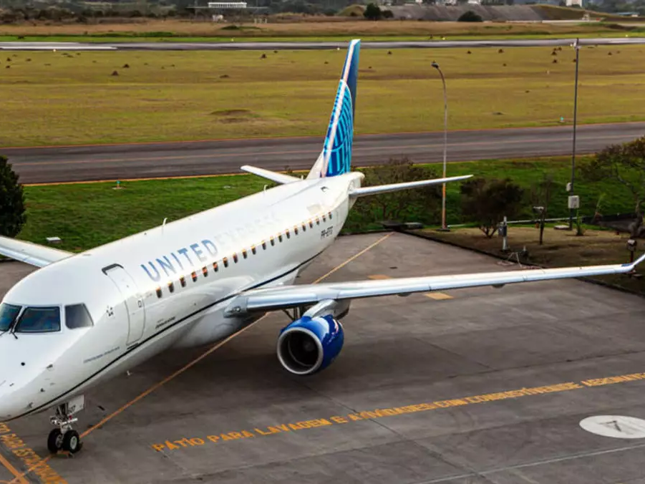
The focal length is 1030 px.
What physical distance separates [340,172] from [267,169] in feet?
98.9

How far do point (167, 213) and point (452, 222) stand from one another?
1833 centimetres

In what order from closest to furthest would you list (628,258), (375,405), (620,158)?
(375,405) < (628,258) < (620,158)

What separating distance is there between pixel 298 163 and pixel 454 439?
5279cm

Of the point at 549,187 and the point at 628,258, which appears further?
the point at 549,187

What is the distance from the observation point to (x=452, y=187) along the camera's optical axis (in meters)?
73.9

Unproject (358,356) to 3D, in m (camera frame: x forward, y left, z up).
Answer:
(36.04, -1.25, -4.01)

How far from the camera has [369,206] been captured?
6703 cm

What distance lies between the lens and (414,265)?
167 ft

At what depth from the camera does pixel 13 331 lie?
25.6m

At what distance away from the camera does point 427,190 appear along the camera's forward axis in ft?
219

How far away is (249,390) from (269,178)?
622 inches

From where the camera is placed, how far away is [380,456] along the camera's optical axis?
89.3ft

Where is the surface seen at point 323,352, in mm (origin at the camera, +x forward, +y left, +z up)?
(31666, -43, -3396)

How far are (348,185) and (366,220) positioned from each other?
20.7m

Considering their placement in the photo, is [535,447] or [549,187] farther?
[549,187]

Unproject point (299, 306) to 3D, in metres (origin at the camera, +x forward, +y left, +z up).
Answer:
(33.77, 0.75, -2.10)

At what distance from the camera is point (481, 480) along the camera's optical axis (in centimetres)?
2583

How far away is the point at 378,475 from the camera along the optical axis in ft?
85.3

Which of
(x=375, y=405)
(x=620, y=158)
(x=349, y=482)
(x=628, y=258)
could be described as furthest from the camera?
(x=620, y=158)

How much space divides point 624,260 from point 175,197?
3033 cm

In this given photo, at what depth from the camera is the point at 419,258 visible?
173 ft
